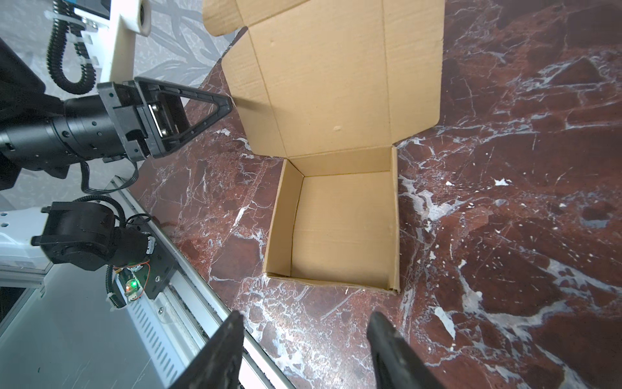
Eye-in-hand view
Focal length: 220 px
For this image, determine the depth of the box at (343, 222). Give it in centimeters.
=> 30
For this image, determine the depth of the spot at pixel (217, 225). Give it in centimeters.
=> 40
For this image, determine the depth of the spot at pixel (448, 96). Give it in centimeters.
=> 31
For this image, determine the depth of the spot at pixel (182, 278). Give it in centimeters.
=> 38
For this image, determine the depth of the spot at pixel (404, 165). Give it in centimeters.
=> 30
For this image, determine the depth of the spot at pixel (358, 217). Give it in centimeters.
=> 30
